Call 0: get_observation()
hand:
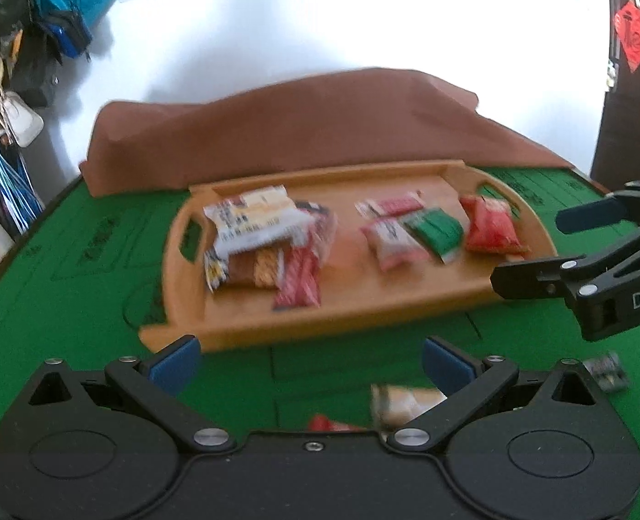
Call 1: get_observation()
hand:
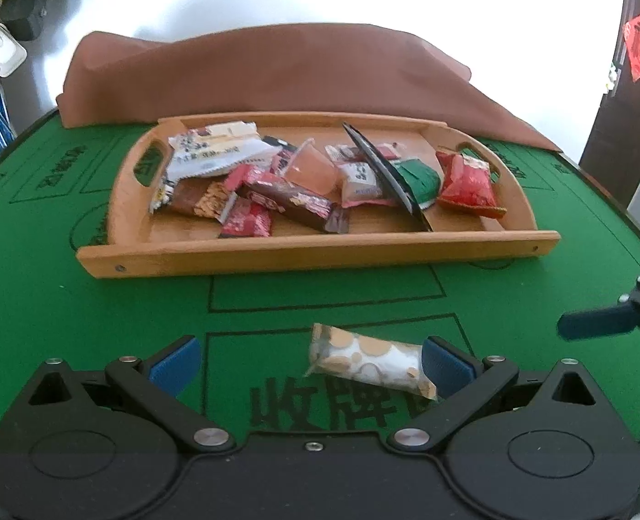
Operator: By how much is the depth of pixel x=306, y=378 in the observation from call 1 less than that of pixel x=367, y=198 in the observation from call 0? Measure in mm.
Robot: 224
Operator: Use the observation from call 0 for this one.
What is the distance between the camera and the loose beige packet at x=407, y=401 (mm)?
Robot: 184
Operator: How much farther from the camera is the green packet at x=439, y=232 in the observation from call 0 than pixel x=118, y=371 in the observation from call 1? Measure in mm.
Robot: 222
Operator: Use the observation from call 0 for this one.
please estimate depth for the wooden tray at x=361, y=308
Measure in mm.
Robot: 231
